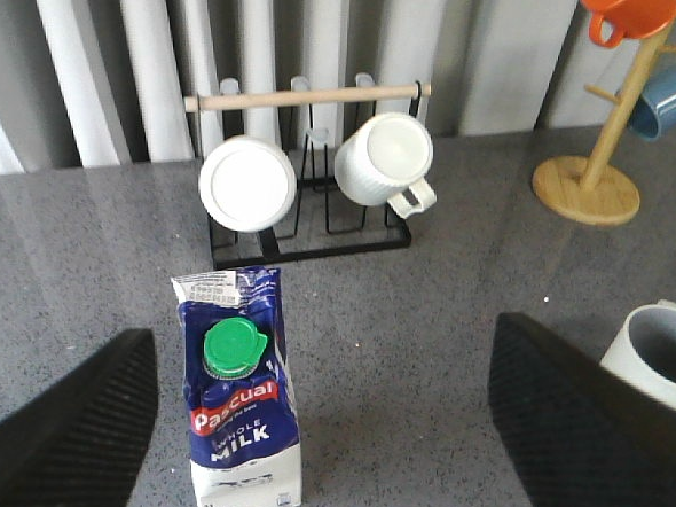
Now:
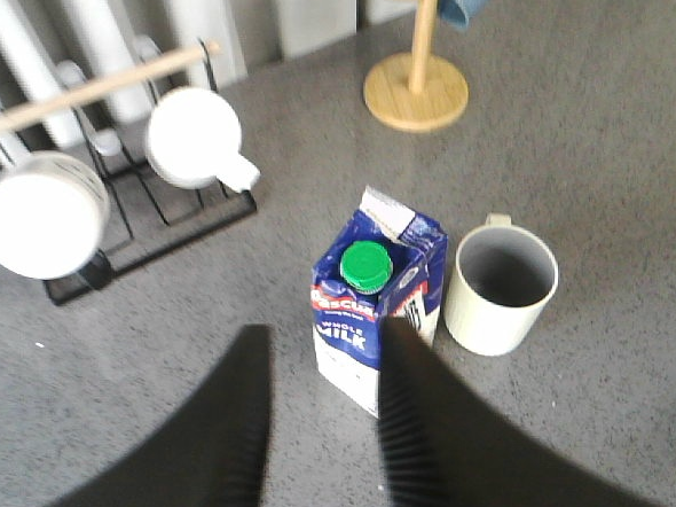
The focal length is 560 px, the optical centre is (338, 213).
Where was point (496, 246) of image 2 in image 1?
[665, 332]
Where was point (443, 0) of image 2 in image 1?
[637, 112]
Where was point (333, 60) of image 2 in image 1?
[506, 146]
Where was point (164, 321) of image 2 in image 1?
[305, 310]
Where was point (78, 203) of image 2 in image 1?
[284, 168]
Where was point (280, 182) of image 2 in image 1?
[435, 229]
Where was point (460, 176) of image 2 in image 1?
[620, 272]
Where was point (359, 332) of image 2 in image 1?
hidden
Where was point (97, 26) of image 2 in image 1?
[323, 58]
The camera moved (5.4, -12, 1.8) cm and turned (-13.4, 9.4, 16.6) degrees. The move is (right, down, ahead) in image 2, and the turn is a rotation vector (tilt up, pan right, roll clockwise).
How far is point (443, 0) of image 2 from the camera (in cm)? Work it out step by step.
Match in image 1: (637, 112)
Lens distortion: small
With the camera's turn undone = (637, 112) rotated by (13.4, -9.4, -16.6) degrees = (489, -91)
Shift in y = -91 − 0 = -91 px
Pixels from centre = -91 − 213 = -304 px
Depth = (focal length × move down − pixels from centre × move ahead) / shift = (560 × (-12) − (-304) × 1.8) / (-91) = (-6720 − (-547.2)) / (-91) = -6172.8 / (-91) = 67.8 cm
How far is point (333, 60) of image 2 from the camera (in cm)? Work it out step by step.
Match in image 1: (506, 146)
Lens distortion: small
With the camera's turn undone = (506, 146) rotated by (13.4, -9.4, -16.6) degrees = (372, -22)
Shift in y = -22 − 60 = -82 px
Pixels from centre = -22 − 213 = -235 px
Depth = (focal length × move down − pixels from centre × move ahead) / shift = (560 × (-12) − (-235) × 1.8) / (-82) = (-6720 − (-423)) / (-82) = -6297 / (-82) = 76.8 cm
